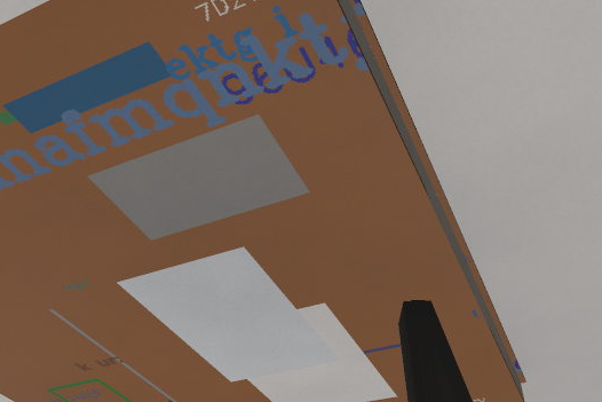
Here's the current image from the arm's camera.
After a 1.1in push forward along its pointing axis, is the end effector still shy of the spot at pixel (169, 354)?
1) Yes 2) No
2)
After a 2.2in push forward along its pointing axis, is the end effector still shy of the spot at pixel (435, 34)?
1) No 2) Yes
1)
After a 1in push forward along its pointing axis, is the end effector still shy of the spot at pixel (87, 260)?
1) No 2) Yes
1)
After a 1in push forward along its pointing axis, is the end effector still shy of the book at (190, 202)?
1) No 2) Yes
1)
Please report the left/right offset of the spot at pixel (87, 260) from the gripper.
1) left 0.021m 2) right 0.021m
1)
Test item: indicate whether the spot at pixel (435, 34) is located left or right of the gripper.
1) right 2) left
1)
